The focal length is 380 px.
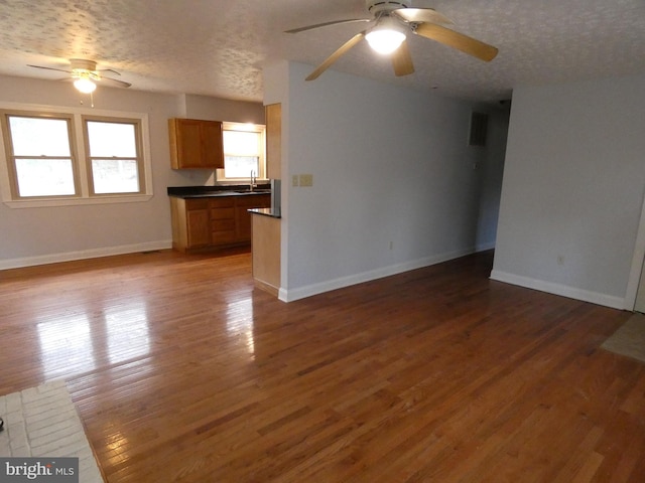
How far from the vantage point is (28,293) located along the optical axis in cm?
402

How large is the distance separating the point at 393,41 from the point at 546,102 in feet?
10.0

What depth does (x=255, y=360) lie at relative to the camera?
2768 millimetres

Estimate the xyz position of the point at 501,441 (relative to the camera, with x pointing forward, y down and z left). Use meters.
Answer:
(2.01, 1.05, -0.94)

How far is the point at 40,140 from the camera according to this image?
493cm

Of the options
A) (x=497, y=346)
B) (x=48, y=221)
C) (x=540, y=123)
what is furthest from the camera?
(x=48, y=221)

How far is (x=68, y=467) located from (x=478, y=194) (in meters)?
5.83

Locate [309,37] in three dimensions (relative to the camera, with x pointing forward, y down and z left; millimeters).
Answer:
(2777, -1483, 92)

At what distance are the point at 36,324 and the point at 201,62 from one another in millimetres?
2744

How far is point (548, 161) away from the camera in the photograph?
167 inches

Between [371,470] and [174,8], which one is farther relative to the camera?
[174,8]

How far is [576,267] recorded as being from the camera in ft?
13.6

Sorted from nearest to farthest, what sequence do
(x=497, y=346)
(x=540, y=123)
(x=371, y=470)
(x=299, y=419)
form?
1. (x=371, y=470)
2. (x=299, y=419)
3. (x=497, y=346)
4. (x=540, y=123)

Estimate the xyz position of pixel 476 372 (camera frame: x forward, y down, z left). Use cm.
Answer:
(266, 92, -107)

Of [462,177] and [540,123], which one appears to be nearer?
[540,123]

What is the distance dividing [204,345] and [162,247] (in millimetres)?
3622

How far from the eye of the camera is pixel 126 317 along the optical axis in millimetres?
3473

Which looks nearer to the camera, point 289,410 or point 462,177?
point 289,410

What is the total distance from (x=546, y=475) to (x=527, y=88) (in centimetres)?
394

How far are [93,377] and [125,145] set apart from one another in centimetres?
407

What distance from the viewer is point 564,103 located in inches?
159

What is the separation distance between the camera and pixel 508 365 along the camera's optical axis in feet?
9.06

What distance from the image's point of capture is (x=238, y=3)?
2193 mm
